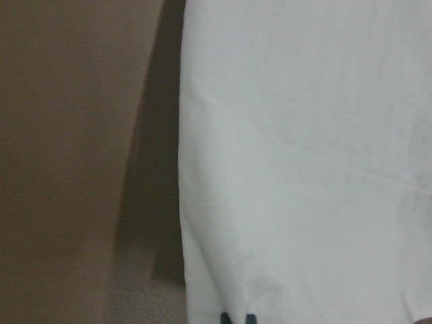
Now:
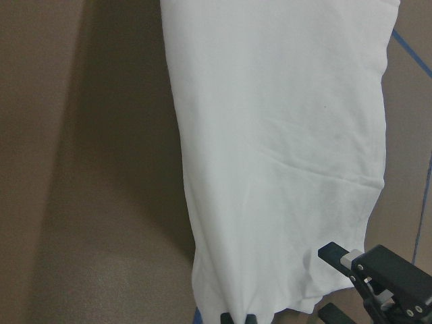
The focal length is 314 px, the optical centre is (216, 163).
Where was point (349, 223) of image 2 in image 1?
[430, 242]
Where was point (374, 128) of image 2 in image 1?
out of view
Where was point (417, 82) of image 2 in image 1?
out of view
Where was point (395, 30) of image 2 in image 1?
out of view
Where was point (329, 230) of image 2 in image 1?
[409, 249]
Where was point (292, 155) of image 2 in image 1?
[375, 161]
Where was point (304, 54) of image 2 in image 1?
[393, 40]
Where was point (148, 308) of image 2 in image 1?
out of view
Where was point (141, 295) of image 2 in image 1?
out of view
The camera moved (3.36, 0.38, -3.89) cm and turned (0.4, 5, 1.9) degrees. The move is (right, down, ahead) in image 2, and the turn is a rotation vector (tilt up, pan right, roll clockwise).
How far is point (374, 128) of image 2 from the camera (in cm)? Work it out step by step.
Match in image 1: out of view, so can't triangulate
Depth ≈ 38.6 cm
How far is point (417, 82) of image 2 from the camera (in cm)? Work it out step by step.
Match in image 1: out of view, so can't triangulate
Depth ≈ 46.1 cm
